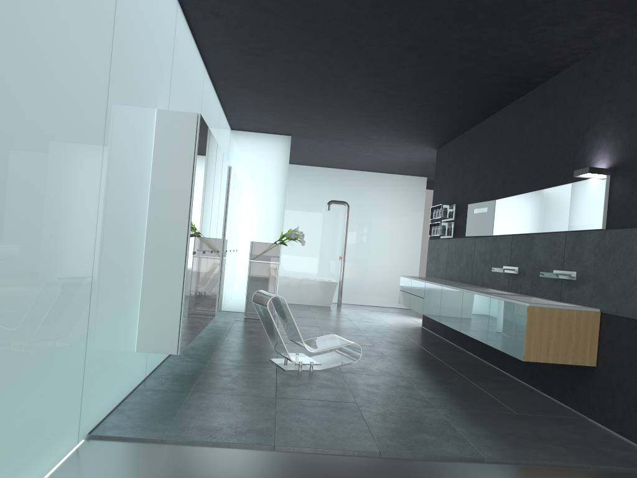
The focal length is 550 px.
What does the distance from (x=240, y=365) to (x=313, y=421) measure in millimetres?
2095

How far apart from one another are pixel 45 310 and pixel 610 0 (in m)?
5.05

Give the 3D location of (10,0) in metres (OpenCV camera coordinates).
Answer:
(-1.30, -1.06, 2.33)

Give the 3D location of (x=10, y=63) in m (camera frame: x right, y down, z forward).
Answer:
(-1.33, -0.81, 2.38)

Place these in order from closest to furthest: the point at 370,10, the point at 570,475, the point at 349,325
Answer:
the point at 570,475 → the point at 370,10 → the point at 349,325

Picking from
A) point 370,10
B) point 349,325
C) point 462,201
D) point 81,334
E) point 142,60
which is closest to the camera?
point 81,334

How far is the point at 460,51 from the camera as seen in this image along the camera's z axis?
6.20 m

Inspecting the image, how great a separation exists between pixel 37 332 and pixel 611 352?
4.80 metres

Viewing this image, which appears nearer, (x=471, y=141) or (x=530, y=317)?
(x=530, y=317)

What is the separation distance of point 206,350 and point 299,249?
841cm

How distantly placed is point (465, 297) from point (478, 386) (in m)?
1.16

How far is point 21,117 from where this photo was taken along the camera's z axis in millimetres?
2514

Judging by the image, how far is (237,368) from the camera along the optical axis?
6.28 m

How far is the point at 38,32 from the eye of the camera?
2.61m

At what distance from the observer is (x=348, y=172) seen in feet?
50.9

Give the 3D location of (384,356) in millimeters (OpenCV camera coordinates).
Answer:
(930, 1501, 7819)

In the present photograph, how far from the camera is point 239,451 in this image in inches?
151

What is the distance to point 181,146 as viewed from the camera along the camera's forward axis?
5.03 meters

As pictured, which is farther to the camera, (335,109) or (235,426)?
(335,109)

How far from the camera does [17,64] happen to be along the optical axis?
8.00 feet

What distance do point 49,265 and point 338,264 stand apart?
500 inches

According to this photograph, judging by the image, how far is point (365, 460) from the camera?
3.85 metres
